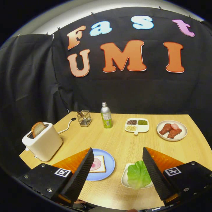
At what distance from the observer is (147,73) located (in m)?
0.655

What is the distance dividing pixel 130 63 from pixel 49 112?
1100 mm

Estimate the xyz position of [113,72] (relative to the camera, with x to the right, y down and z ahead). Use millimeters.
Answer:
(56, -325, 772)

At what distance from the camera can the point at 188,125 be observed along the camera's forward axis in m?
0.466

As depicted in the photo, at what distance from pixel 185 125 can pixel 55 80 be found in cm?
145.1

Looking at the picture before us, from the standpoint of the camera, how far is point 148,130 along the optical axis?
0.529 meters

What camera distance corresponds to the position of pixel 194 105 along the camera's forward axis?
56.9 cm

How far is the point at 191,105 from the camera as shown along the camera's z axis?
58.0 cm

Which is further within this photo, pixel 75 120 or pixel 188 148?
pixel 75 120

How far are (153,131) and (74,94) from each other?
3.183ft

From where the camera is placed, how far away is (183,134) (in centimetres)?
39.9

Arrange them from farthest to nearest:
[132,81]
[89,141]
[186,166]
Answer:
1. [132,81]
2. [89,141]
3. [186,166]

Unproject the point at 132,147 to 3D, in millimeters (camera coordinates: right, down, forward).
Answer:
(125, 242, 429)

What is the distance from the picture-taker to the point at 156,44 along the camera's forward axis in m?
0.522

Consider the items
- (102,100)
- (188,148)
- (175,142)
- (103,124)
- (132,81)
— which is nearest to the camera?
(188,148)

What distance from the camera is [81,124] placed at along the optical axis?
0.692m

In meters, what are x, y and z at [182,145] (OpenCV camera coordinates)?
(0.381, 0.233, 0.335)

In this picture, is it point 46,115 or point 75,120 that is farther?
point 46,115

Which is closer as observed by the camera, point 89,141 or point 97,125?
point 89,141

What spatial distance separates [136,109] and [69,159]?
0.795 meters

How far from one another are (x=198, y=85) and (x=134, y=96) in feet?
1.934

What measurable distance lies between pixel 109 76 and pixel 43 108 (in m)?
0.914

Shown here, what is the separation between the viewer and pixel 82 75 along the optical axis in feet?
3.050
